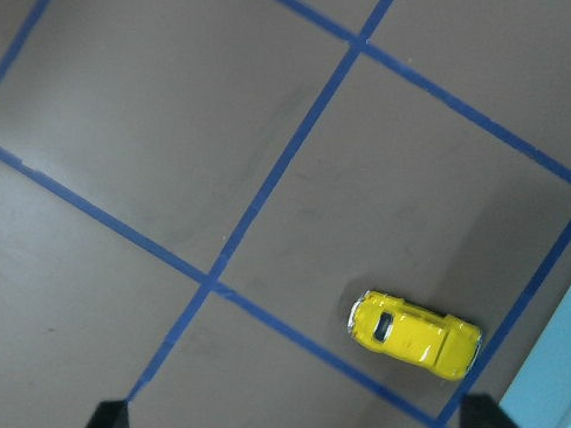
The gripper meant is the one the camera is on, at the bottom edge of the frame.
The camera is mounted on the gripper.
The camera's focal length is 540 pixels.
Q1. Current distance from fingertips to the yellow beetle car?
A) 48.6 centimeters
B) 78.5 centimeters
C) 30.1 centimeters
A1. C)

